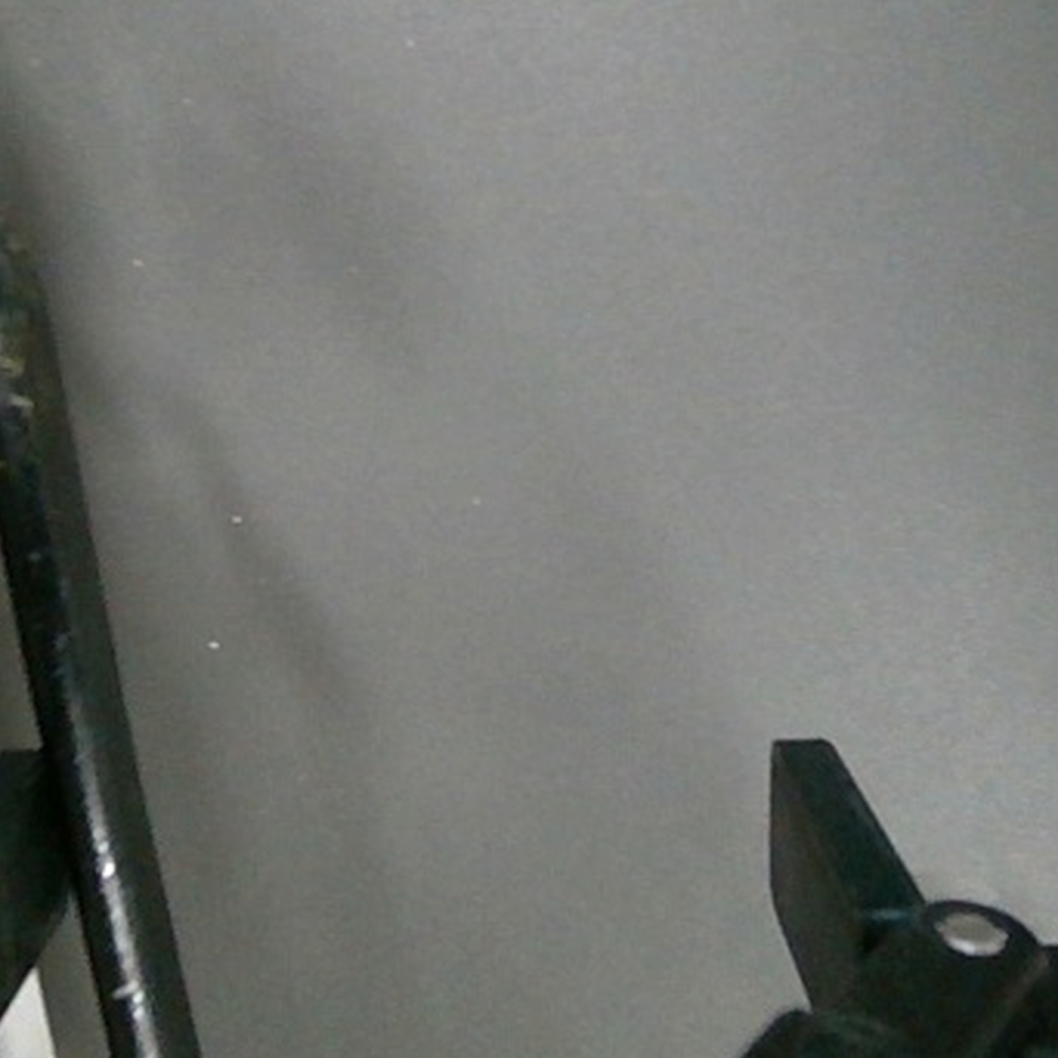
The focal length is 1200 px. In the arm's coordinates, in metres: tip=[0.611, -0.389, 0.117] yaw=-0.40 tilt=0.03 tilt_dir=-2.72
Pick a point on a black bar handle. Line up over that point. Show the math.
Black bar handle: at (38, 546)
Spot straight below the gripper: (472, 564)
Offset right in the image ~ -0.040 m
Offset up in the image ~ 0.046 m
Image right, in the arm's axes = (cos(yaw), sin(yaw)) = (cos(-0.40), sin(-0.40)) = (0.921, -0.389)
Image up, in the arm's axes = (-sin(yaw), cos(yaw)) = (0.389, 0.921)
Move = offset right * image right + offset up * image up = -0.040 * (0.921, -0.389) + 0.046 * (0.389, 0.921) = (-0.019, 0.058) m
Target = tip + move = (0.611, -0.389) + (-0.019, 0.058) = (0.592, -0.331) m
Distance to move = sqrt((-0.019)**2 + 0.058**2) = 0.061 m
Lined up before moving (within 0.02 m)? 0.061 >= 0.02, so no
